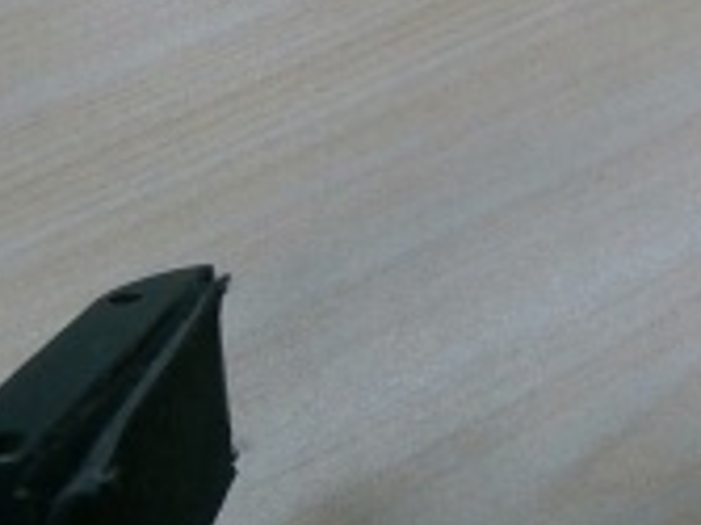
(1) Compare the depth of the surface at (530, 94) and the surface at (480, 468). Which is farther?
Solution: The surface at (530, 94).
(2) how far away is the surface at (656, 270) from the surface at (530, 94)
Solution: 1.5in.
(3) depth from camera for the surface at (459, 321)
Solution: 5.4in.
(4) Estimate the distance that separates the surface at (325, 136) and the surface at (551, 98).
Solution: 1.5in.
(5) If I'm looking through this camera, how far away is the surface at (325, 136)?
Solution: 6.0in.
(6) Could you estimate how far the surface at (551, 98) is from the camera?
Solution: 5.9in.
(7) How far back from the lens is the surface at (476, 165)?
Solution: 5.8in.
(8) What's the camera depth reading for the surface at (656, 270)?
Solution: 5.3in.
